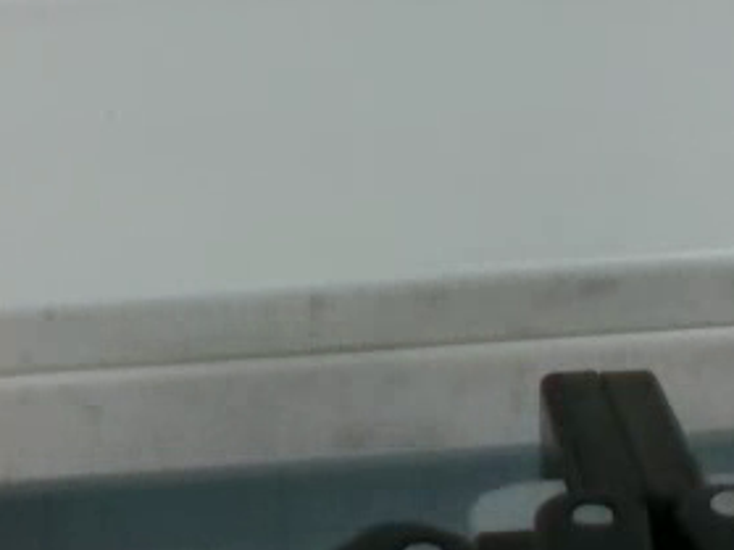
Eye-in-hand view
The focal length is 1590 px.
How far away from the viewer does the surface at (340, 201) sit? Answer: The camera sees the surface at (340, 201) at a depth of 20.9 cm.
I'd like the distance from the camera to the surface at (664, 172). Answer: Seen from the camera, the surface at (664, 172) lies at a depth of 21.3 cm.
Can you estimate how far the surface at (637, 159) is from the surface at (361, 146)? Answer: The direct distance between the surface at (361, 146) and the surface at (637, 159) works out to 3.7 cm.
Roughly how far is the surface at (664, 172) from the surface at (477, 48) in the actual scene? Answer: The surface at (664, 172) and the surface at (477, 48) are 3.2 cm apart.
Find the depth of the surface at (361, 146). Answer: The image puts the surface at (361, 146) at a depth of 21.4 cm.
So how far away from us is the surface at (493, 38) in this picture? Answer: The distance between the lens and the surface at (493, 38) is 22.6 cm.
